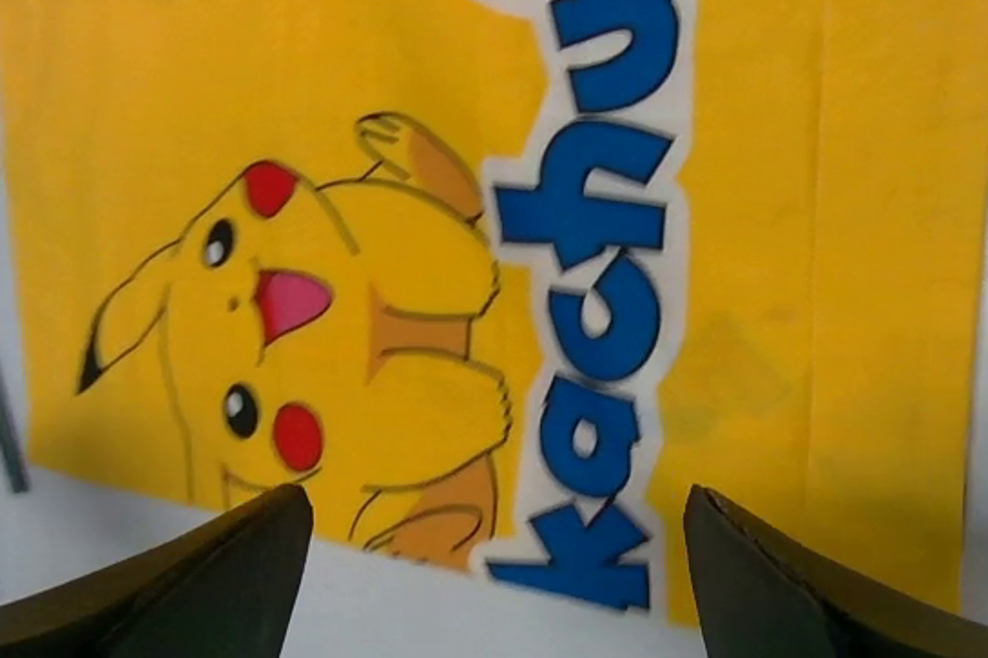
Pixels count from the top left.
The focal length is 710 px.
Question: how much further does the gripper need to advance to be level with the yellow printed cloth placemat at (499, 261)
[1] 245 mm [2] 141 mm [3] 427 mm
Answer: 2

